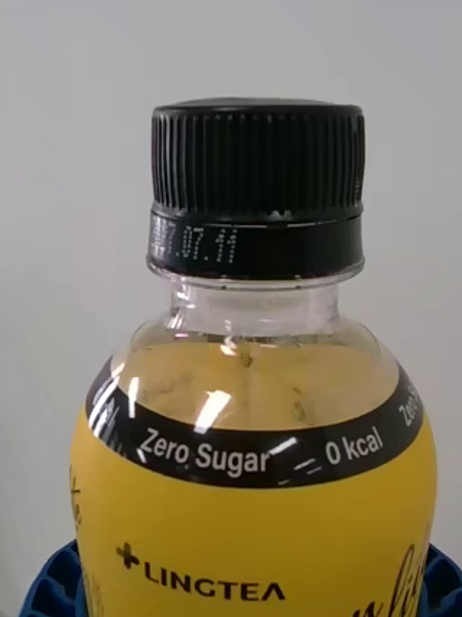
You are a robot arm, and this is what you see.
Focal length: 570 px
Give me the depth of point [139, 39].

approximately 29.1cm

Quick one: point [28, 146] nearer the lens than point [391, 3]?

no

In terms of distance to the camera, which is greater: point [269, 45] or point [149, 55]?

point [149, 55]

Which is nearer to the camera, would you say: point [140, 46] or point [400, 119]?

point [400, 119]

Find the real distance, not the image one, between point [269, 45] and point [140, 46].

approximately 8.1cm

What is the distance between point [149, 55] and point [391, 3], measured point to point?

approximately 12.8cm

